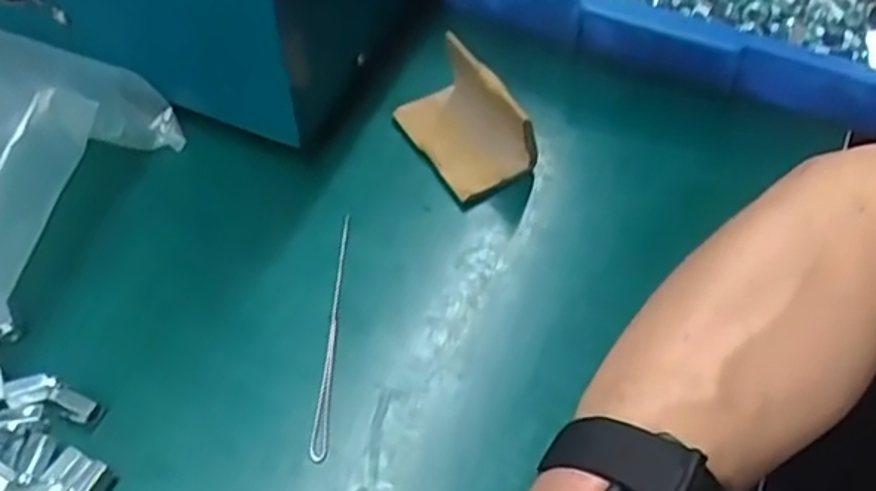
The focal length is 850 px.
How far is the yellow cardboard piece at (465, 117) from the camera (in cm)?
44.2
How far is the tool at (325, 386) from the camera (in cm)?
39.4
